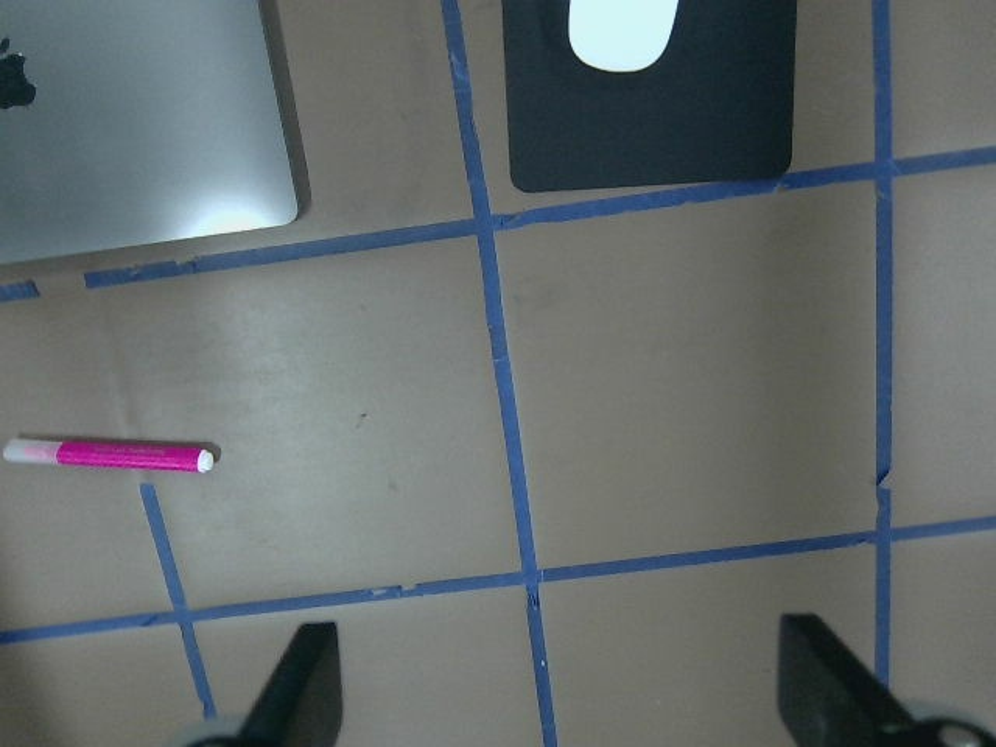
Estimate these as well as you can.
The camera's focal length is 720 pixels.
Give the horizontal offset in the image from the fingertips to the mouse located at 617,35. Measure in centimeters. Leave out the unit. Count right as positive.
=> 5.1
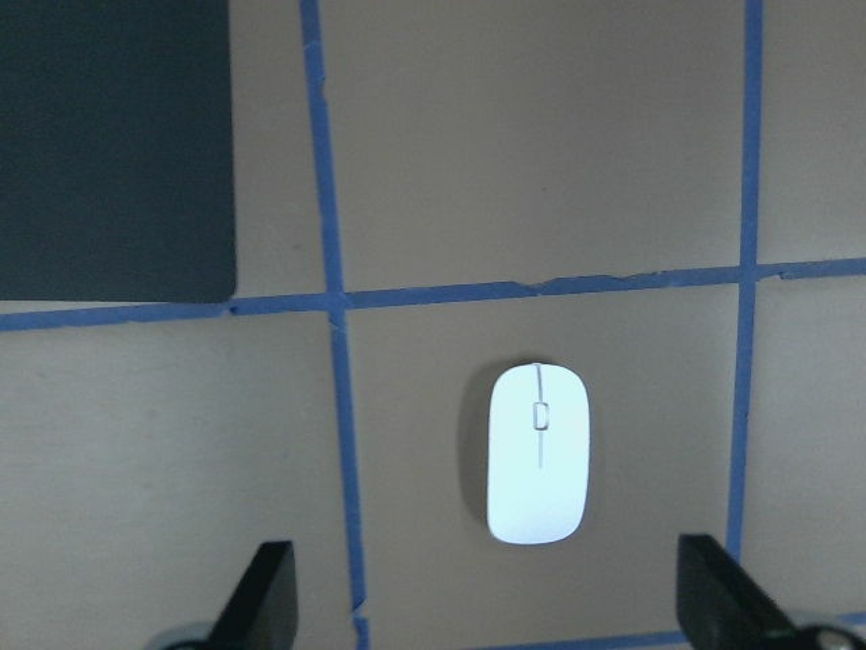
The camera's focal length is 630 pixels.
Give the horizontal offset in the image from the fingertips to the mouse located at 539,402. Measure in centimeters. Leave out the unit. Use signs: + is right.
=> 4.6
